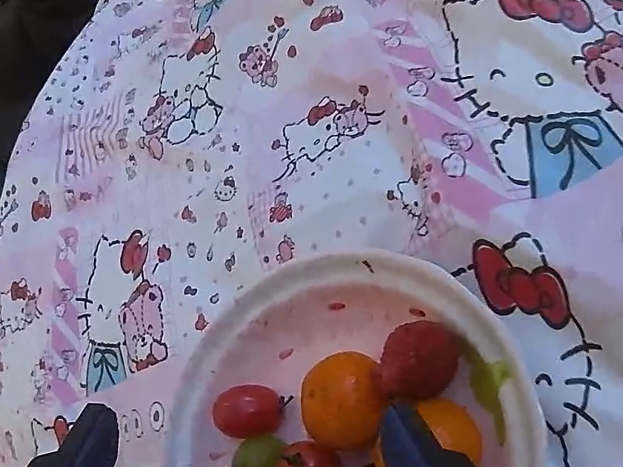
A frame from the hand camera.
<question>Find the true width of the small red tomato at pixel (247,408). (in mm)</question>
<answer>about 37 millimetres</answer>
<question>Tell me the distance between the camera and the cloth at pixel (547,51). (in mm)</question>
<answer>about 161 millimetres</answer>
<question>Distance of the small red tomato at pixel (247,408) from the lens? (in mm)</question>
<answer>about 225 millimetres</answer>
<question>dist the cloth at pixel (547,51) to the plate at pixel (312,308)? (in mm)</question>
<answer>about 179 millimetres</answer>
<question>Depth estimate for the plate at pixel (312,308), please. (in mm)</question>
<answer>about 230 millimetres</answer>
